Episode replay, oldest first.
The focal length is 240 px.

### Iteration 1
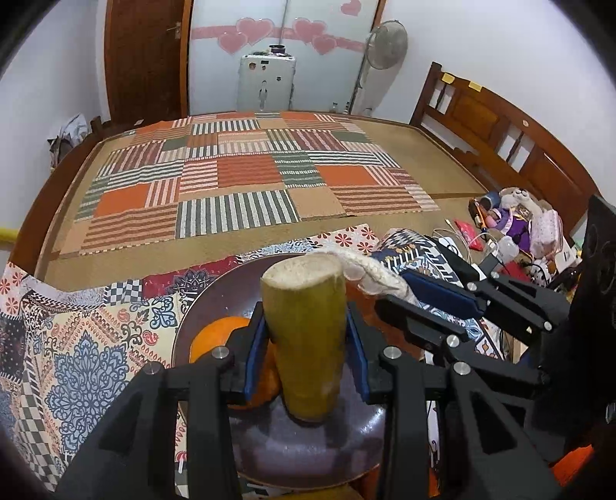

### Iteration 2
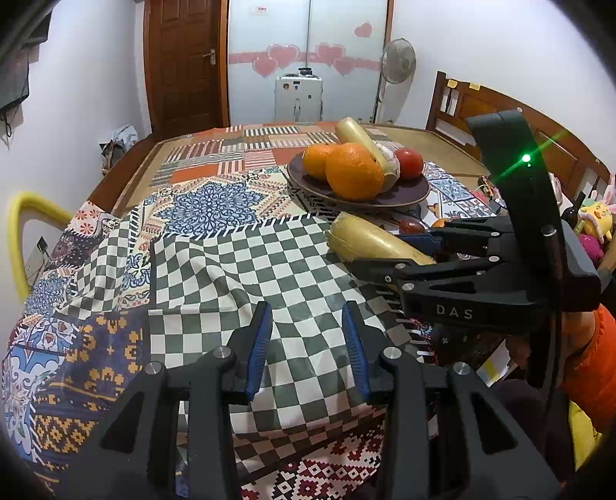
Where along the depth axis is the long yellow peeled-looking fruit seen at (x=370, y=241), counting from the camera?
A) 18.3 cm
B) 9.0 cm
A
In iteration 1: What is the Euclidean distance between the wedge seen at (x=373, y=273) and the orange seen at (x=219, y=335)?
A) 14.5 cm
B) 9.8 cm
B
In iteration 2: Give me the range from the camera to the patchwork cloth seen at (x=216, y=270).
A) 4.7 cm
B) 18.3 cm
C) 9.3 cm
B
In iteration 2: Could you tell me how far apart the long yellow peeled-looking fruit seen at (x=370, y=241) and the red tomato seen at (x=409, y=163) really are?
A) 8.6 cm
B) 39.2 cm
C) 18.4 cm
C
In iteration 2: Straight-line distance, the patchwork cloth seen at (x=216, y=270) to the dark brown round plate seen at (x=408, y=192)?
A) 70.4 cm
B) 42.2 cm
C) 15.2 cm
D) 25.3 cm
D
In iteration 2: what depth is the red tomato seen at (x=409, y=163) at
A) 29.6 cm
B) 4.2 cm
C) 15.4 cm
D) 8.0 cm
A
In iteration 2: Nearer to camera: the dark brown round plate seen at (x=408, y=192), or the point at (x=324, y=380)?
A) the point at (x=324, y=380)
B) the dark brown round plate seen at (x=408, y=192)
A
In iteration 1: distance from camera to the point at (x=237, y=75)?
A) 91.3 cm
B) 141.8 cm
B
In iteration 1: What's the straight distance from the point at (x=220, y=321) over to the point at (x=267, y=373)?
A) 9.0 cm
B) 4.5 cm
B
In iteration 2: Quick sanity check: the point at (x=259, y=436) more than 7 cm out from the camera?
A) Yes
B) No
A
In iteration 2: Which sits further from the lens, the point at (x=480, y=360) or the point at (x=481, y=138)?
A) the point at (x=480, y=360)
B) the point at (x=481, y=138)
A
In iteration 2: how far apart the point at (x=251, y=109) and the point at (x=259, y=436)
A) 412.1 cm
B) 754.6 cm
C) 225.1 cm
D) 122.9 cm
C
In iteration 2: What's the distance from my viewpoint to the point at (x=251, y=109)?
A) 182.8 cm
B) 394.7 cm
A
